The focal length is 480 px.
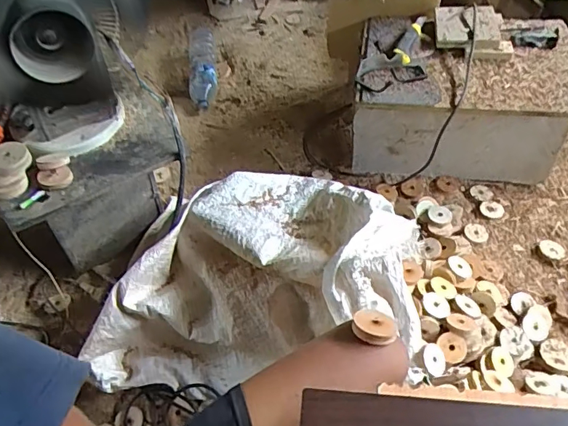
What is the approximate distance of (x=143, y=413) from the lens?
914 millimetres

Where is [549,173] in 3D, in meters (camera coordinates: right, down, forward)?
(0.658, -0.098, 1.179)

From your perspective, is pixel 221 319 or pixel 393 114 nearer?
pixel 221 319

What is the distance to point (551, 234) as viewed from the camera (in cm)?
109.1

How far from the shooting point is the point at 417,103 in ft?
3.29

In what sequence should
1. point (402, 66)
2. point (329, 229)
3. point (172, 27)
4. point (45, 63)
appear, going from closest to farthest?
point (45, 63) < point (329, 229) < point (402, 66) < point (172, 27)

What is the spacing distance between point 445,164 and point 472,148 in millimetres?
84

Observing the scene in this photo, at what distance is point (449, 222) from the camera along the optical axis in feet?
3.55

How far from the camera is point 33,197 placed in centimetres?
79.7

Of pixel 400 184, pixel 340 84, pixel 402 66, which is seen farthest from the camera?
pixel 340 84

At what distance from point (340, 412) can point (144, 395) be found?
61.9cm

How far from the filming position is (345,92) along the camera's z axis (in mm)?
1519

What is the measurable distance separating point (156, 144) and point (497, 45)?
794mm

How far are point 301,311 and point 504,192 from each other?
0.65 meters

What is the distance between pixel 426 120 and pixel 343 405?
785 mm

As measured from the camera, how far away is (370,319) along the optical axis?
555 millimetres

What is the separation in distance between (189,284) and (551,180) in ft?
3.03

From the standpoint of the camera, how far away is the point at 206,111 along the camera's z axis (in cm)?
155.0

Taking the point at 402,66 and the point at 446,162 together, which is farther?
the point at 446,162

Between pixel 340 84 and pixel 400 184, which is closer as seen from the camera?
pixel 400 184

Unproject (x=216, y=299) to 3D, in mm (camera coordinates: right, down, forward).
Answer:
(-128, 163, 895)

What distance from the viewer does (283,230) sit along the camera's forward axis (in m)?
0.91

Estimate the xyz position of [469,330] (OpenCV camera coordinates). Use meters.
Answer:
(0.335, 0.213, 0.858)
